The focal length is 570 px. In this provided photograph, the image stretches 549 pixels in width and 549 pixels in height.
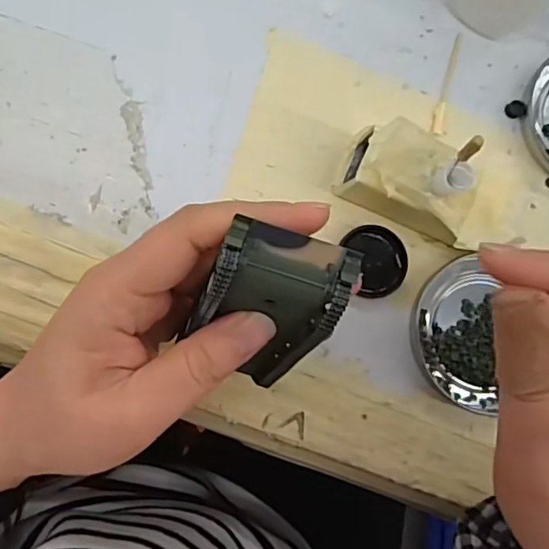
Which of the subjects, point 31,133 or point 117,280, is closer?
point 117,280

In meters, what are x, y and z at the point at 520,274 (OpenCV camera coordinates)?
(0.070, 0.000, 0.173)

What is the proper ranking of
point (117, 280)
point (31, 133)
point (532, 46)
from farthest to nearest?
point (532, 46) → point (31, 133) → point (117, 280)

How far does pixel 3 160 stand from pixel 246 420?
0.573 feet

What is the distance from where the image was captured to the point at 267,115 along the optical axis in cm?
29.1

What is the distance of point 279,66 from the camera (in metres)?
0.29

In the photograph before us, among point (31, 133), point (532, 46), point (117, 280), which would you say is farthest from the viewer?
point (532, 46)

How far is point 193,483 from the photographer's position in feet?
1.30

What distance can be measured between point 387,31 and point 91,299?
0.730ft

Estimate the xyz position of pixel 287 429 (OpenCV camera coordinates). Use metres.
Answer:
(0.005, 0.075, 0.282)

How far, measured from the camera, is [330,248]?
18.2 cm

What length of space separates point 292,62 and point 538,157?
0.463 feet

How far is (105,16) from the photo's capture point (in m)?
0.28

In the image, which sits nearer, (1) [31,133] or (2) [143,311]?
(2) [143,311]

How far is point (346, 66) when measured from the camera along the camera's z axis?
305 millimetres

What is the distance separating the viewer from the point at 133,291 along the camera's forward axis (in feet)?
0.61

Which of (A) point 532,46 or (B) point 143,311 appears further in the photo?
(A) point 532,46

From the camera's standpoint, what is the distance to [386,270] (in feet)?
0.98

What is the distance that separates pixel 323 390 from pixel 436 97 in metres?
0.17

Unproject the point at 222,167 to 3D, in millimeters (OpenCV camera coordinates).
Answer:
(-28, -55, 285)

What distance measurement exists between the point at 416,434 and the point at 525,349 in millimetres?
139

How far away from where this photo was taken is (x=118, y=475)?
1.218 ft

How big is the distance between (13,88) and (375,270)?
0.20 metres
